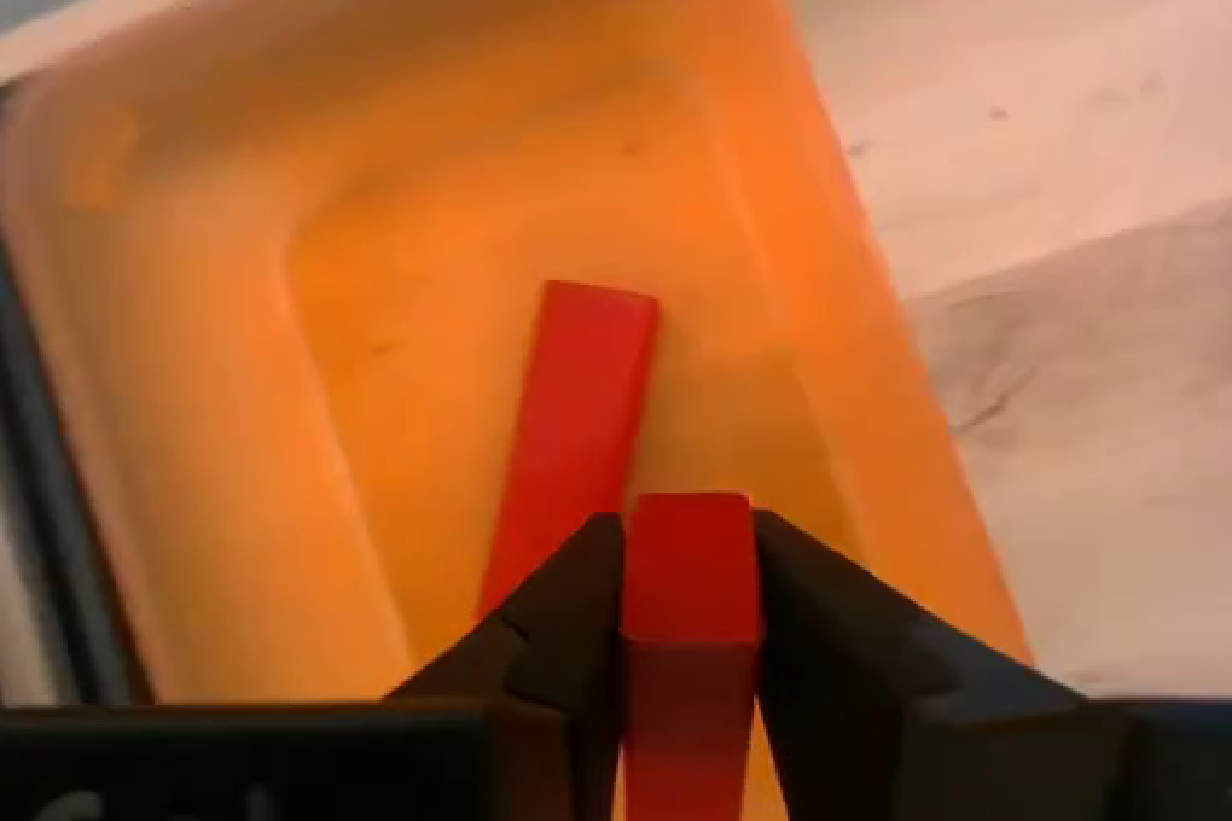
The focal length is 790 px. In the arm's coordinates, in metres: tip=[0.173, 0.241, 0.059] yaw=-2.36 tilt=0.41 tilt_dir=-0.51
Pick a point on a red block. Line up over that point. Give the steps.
Red block: pixel (689, 573)
Going straight down, the gripper lands at: (679, 550)
Error right in the image ≈ 0.001 m
Error up in the image ≈ 0.000 m
Image right, in the arm's axes = (cos(yaw), sin(yaw)) = (cos(-2.36), sin(-2.36)) = (-0.710, -0.704)
Image up, in the arm's axes = (-sin(yaw), cos(yaw)) = (0.704, -0.710)
Move = error right · image right + error up · image up = 0.001 · (-0.710, -0.704) + 0.000 · (0.704, -0.710) = (-0.001, -0.001) m
Target = tip + move = (0.173, 0.241) + (-0.001, -0.001) = (0.172, 0.240) m
Distance to move = √((-0.001)² + (-0.001)²) = 0.001 m
Lined up before the move (within 0.02 m)? 0.001 < 0.02, so yes
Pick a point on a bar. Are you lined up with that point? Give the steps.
Bar: pixel (573, 431)
Going straight down, the gripper lands at: (679, 550)
Error right in the image ≈ -0.024 m
Error up in the image ≈ 0.018 m
Image right, in the arm's axes = (cos(yaw), sin(yaw)) = (cos(-2.36), sin(-2.36)) = (-0.710, -0.704)
Image up, in the arm's axes = (-sin(yaw), cos(yaw)) = (0.704, -0.710)
Move = error right · image right + error up · image up = -0.024 · (-0.710, -0.704) + 0.018 · (0.704, -0.710) = (0.030, 0.004) m
Target = tip + move = (0.173, 0.241) + (0.030, 0.004) = (0.203, 0.245) m
Distance to move = √(0.030² + 0.004²) = 0.030 m
Lined up (within 0.02 m)? 0.030 ≥ 0.02, so no
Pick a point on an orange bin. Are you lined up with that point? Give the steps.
Orange bin: pixel (189, 334)
Going straight down, the gripper lands at: (679, 550)
Error right in the image ≈ -0.116 m
Error up in the image ≈ 0.041 m
Image right, in the arm's axes = (cos(yaw), sin(yaw)) = (cos(-2.36), sin(-2.36)) = (-0.710, -0.704)
Image up, in the arm's axes = (-sin(yaw), cos(yaw)) = (0.704, -0.710)
Move = error right · image right + error up · image up = -0.116 · (-0.710, -0.704) + 0.041 · (0.704, -0.710) = (0.111, 0.053) m
Target = tip + move = (0.173, 0.241) + (0.111, 0.053) = (0.284, 0.294) m
Distance to move = √(0.111² + 0.053²) = 0.123 m
Lined up (within 0.02 m)? 0.123 ≥ 0.02, so no
